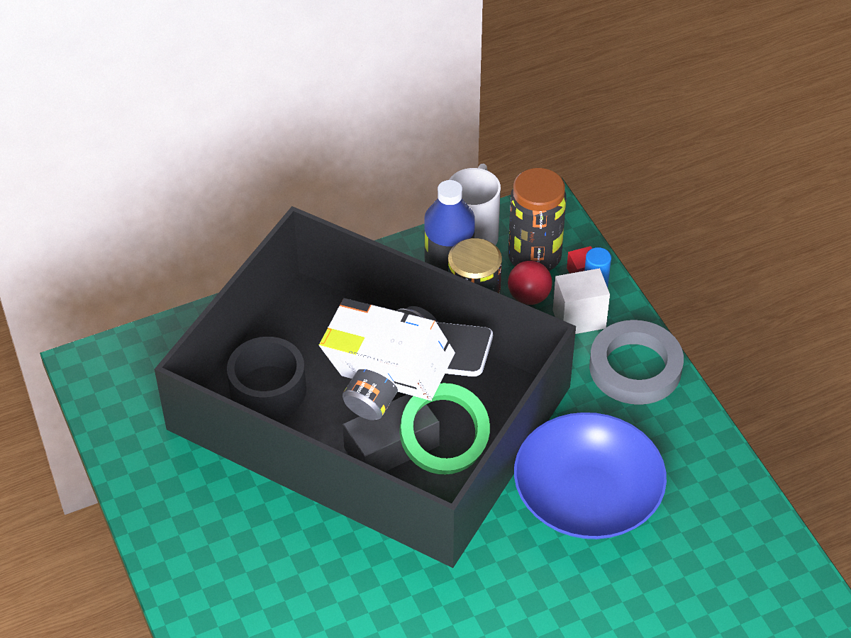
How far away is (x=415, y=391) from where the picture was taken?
202.4 centimetres

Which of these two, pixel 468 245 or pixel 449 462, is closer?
pixel 449 462

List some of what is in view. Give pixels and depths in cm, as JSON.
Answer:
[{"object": "ball", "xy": [530, 282], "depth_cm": 221.3}]

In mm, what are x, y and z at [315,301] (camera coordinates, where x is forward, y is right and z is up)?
(2256, -143, 22)

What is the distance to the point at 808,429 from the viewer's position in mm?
3058

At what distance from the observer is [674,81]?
142.82 inches

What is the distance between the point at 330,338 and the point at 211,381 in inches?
8.64

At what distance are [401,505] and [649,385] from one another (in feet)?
1.22

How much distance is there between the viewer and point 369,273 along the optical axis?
2.21 meters

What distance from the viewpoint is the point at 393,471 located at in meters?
2.09

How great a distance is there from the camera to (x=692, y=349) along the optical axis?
317.4cm

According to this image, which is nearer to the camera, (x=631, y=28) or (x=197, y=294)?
(x=197, y=294)

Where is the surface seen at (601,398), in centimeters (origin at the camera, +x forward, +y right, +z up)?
(215.8, 21.8, -9.9)

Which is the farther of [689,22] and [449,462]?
[689,22]

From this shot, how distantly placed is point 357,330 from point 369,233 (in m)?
0.75

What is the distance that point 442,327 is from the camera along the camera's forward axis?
211.6 cm

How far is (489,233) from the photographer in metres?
2.29

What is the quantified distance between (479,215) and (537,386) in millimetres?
314
